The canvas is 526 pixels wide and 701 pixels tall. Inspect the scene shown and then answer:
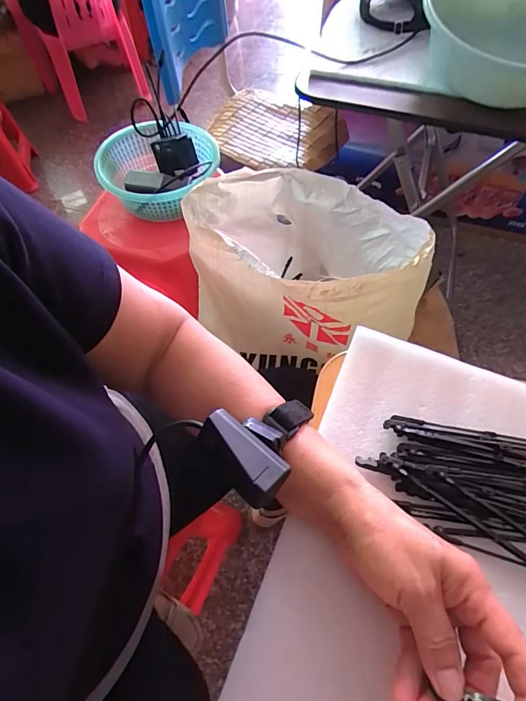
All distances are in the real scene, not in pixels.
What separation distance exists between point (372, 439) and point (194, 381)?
16.4 cm

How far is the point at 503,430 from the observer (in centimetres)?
35.3

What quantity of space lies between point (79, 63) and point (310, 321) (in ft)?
8.019

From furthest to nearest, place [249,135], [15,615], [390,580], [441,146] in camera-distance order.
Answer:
[441,146] > [249,135] > [390,580] > [15,615]

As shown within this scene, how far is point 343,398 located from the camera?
370 millimetres

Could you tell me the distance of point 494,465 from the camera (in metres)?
0.331

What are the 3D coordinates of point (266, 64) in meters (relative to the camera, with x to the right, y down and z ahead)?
(0.019, -1.485, 2.053)

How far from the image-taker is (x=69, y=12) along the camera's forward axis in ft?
5.591

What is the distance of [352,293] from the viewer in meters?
0.535

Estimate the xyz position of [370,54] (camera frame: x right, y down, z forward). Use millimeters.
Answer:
(199, -547, 731)

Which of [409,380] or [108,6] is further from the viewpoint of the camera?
[108,6]

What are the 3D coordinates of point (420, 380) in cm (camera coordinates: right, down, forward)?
(15.0, 2.9, 37.6)

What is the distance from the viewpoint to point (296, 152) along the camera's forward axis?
104.5 cm

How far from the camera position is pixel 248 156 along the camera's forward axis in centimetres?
105.5

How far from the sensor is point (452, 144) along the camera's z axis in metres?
1.201

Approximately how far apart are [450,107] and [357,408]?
1.916ft

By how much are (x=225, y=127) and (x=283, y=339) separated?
28.83 inches

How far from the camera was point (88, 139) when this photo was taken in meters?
1.752

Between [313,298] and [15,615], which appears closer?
[15,615]

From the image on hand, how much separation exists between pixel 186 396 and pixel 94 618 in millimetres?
162

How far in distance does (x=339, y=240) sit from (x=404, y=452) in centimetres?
48.4

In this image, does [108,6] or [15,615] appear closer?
[15,615]

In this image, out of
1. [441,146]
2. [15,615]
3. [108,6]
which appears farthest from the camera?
[108,6]
